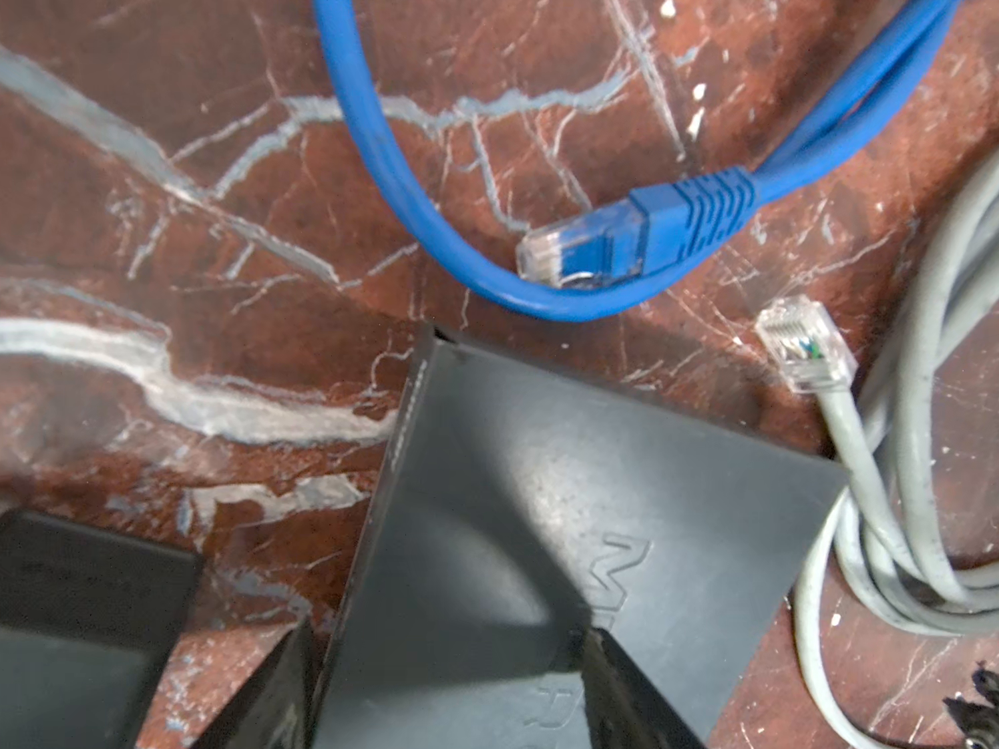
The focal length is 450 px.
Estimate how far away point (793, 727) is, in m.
0.175
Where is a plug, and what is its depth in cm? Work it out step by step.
Pixel: (670, 223)
Edges: (626, 198), (651, 273)
Apparent size = sqrt((651 - 626)^2 + (273 - 198)^2) = 79 px
True size: about 1.4 cm
Depth = focal length * true size / apparent size = 450 * 1.4 / 79 = 8.0 cm
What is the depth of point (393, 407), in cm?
9.6
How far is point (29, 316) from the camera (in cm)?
7.5
